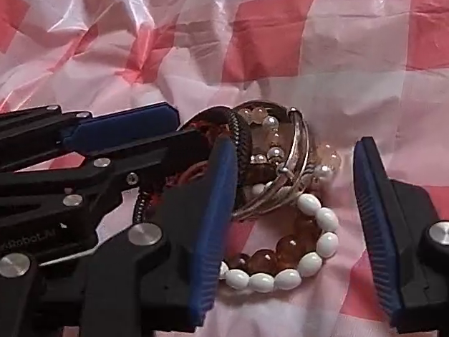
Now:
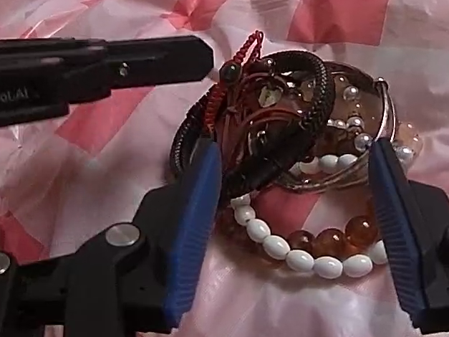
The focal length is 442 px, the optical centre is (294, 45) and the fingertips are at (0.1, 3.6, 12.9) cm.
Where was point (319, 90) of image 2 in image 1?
[235, 135]
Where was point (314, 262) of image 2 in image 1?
[249, 280]
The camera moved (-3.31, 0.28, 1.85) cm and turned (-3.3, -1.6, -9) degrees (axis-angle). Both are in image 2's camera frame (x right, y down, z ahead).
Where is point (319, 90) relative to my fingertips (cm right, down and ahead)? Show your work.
Match in image 1: (235, 135)
Lens distortion: small
Without the rotation = (235, 135) rotated by (3.3, 1.6, 9) degrees = (237, 99)
Disparity in x = 237 - 319 = -82 px
Pixels from centre = 237 - 294 = -57 px
Depth = (focal length * move right - pixels from centre * move ahead) / disparity = (442 * (-3.31) - (-57) * 1.85) / (-82) = (-1463.02 - (-105.45)) / (-82) = -1357.57 / (-82) = 16.6 cm
Right of the camera = (x - centre x) * depth / focal length = (319 - 294) * 16.6 / 442 = 0.9 cm
Down from the camera = (y - centre y) * depth / focal length = (90 - 45) * 16.6 / 442 = 1.7 cm
From the fingertips = (right, down, depth) - fingertips = (0.9, 1.7, 16.6) - (0.1, 3.6, 12.9) = (0.8, -1.9, 3.7) cm
If I closed now, would that point be between the fingertips? no
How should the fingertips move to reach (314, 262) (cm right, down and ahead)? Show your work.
Match in image 1: (249, 280)
Lens distortion: too large to triangulate
Depth by eye ~ 13.9 cm
Right of the camera ~ 0.7 cm
Down from the camera ~ 7.5 cm
From the fingertips = (right, down, depth) - fingertips = (0.7, 7.5, 13.9) - (0.1, 3.6, 12.9) = (0.6, 3.9, 1.0) cm
If I closed now, would that point be between the fingertips? no
